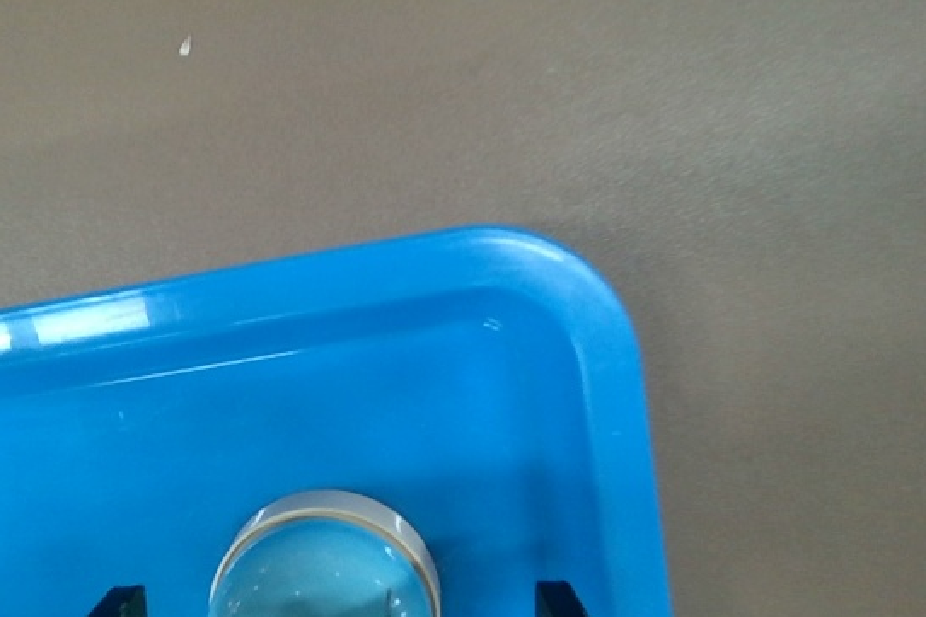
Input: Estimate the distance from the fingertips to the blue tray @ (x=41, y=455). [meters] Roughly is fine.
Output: 0.10
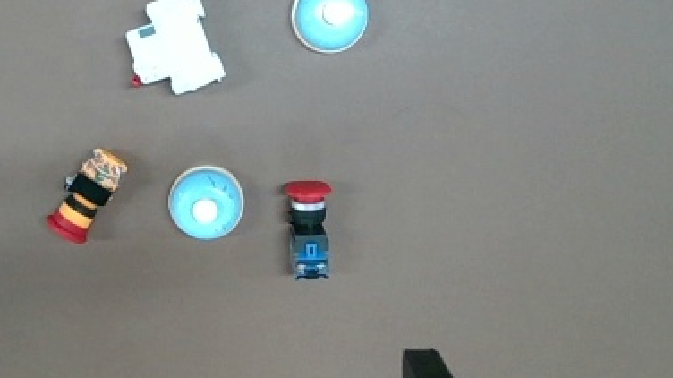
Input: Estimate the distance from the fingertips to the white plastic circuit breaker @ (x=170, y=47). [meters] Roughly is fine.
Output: 0.41
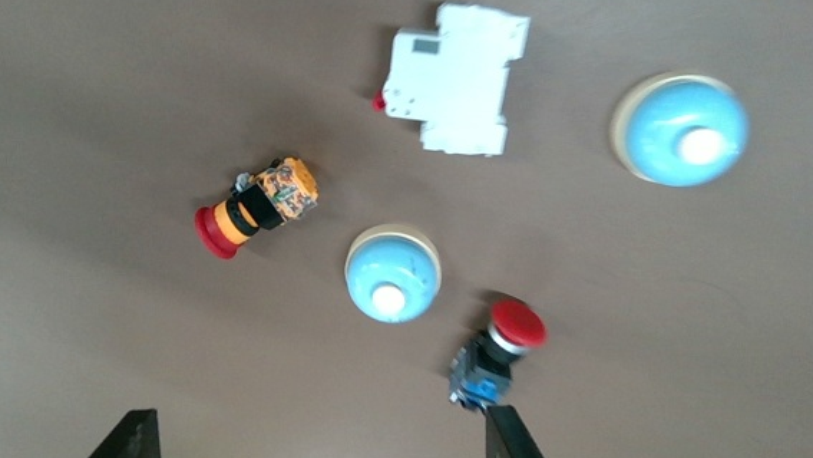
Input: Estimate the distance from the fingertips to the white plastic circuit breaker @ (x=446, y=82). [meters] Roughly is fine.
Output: 0.19
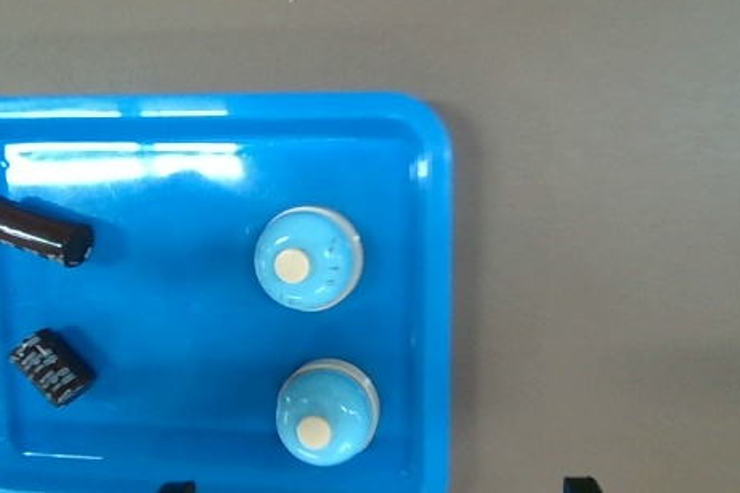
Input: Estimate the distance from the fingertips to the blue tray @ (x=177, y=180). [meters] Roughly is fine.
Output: 0.29
